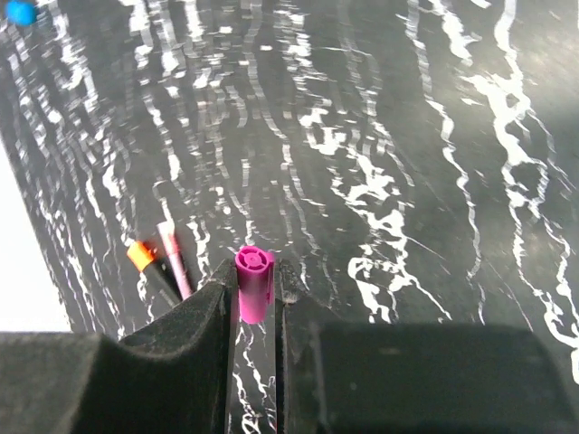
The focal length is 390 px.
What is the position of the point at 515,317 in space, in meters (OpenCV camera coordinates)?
(0.165, 0.074, 0.289)

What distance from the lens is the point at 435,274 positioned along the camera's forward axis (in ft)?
1.022

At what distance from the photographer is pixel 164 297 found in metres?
0.504

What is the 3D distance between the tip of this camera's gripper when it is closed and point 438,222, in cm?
19.9

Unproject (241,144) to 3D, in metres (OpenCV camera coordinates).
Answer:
(-0.047, -0.071, 0.380)

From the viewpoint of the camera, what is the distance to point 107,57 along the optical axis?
45.2cm

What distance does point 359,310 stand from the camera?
356 millimetres

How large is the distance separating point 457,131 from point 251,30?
195 millimetres

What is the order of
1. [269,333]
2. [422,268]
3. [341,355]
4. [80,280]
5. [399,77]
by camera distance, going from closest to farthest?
[341,355] < [399,77] < [422,268] < [269,333] < [80,280]

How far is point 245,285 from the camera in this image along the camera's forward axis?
0.479 feet

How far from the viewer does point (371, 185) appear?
32.2cm

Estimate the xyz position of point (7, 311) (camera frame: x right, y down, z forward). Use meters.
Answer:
(-0.471, 0.158, 0.633)

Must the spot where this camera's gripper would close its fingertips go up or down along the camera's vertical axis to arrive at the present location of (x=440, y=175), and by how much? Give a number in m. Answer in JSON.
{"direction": "up", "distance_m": 0.050}

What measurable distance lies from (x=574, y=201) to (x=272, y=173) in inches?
9.10

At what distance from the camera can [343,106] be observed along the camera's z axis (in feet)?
1.045

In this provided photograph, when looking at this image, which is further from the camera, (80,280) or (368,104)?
(80,280)

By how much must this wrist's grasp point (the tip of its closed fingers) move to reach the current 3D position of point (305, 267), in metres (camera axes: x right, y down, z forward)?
(0.028, 0.029, 0.227)

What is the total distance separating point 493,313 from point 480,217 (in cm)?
7.4

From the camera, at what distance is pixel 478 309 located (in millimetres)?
301

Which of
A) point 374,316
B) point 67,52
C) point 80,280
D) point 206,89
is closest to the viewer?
point 374,316

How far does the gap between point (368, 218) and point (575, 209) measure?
0.139m

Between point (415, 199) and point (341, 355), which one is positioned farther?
point (415, 199)

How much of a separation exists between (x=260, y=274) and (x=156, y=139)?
34.8 cm

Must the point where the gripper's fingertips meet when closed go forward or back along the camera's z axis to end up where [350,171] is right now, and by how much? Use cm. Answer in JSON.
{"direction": "forward", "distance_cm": 18.0}

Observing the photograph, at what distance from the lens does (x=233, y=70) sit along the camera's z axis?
365 millimetres

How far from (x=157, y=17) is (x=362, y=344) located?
44.7 centimetres

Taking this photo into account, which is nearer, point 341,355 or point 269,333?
point 341,355
